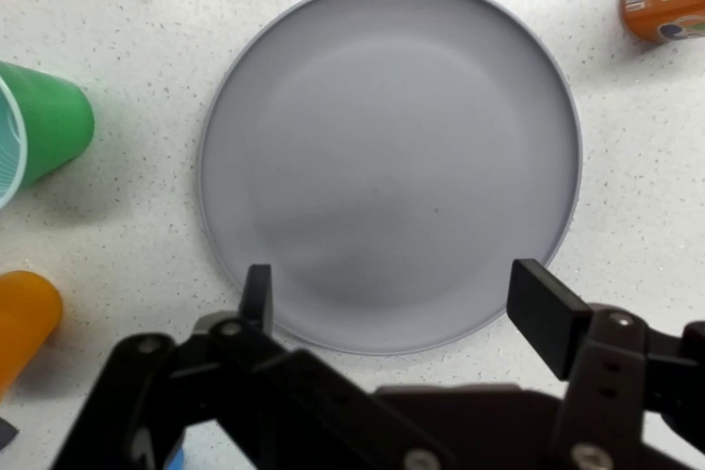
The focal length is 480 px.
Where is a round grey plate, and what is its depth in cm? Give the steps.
Position in the image: (390, 152)
Edge pixels: (200, 177), (578, 177)
Size in pixels = 578 - 200 = 378 px
Real size ~ 26.5 cm
Depth = focal length * real size / size in pixels = 480 * 26.5 / 378 = 33.7 cm
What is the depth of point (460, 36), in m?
0.31
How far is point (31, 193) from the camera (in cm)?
35.1
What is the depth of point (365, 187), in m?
0.34
